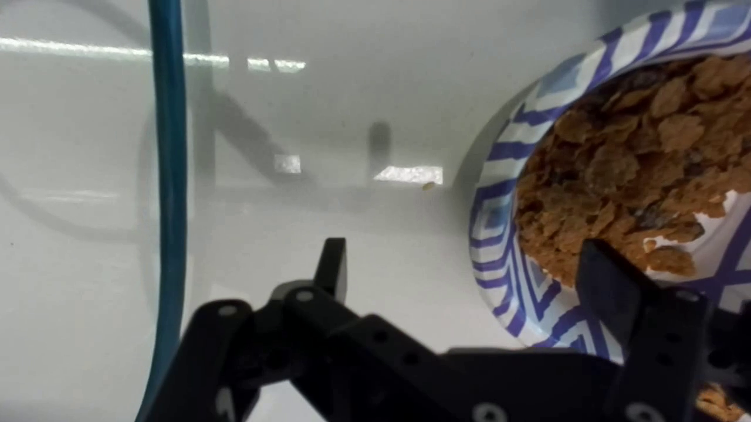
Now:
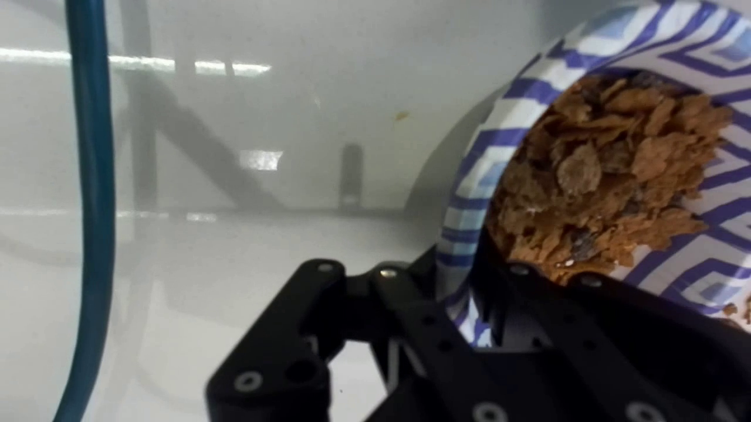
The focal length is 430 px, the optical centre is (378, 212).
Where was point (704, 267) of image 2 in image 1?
hidden
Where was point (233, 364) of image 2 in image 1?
on the gripper
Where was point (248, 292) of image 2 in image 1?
hidden
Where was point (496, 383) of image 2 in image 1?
on the gripper
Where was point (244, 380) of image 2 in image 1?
on the gripper
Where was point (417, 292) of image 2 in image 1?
on the gripper
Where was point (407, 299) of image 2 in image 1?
on the gripper
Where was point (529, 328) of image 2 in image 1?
on the gripper
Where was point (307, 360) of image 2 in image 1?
on the gripper
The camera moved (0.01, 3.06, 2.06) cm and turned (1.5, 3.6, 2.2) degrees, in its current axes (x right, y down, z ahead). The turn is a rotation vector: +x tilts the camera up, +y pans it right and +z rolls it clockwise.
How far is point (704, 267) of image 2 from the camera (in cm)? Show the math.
Match in image 1: hidden, so can't triangulate
Depth: about 17.1 cm
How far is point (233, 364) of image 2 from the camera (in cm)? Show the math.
Match in image 1: it moves with the camera, so can't triangulate
Depth: about 8.9 cm
